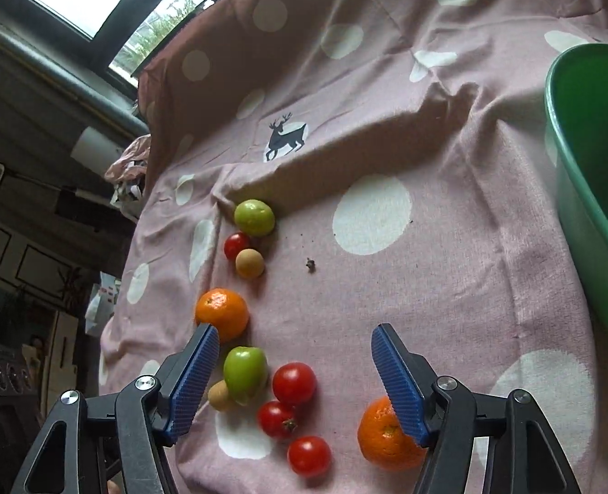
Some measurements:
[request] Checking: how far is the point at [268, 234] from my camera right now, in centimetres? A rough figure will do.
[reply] 26 centimetres
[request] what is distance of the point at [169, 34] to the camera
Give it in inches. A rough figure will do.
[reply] 34 inches
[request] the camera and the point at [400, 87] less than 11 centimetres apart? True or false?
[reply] false
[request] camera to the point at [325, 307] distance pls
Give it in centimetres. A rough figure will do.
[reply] 20 centimetres
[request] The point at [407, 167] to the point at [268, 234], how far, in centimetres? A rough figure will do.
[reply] 14 centimetres
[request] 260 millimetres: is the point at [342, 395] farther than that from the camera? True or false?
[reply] false
